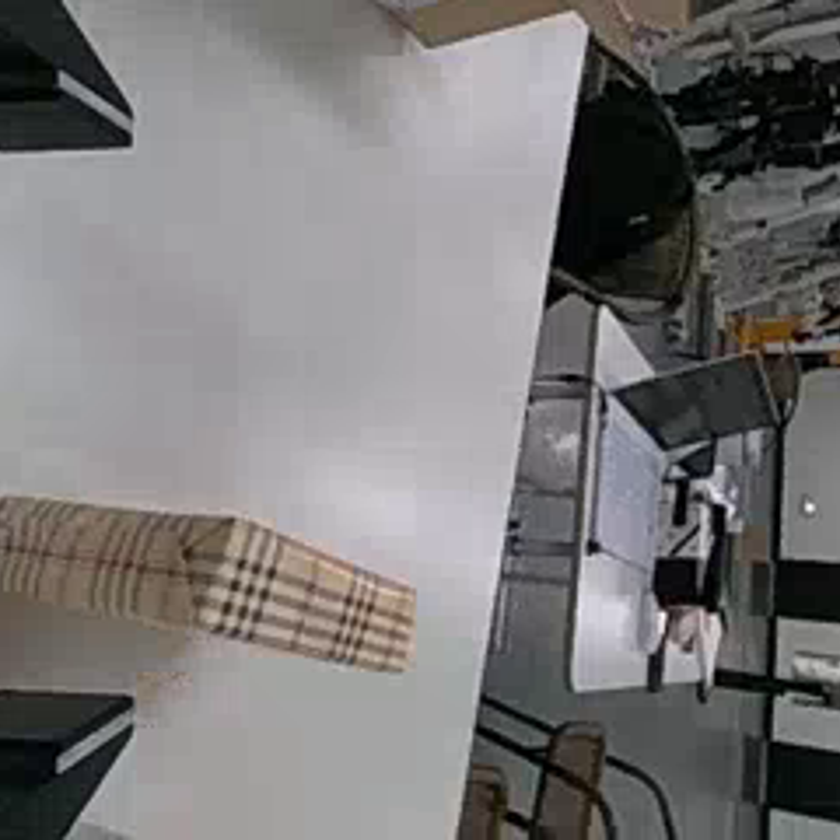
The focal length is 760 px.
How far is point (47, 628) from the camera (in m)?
0.264
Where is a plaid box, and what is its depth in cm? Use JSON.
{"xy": [215, 575], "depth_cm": 19.8}
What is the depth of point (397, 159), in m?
0.467
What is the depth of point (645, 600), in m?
1.406
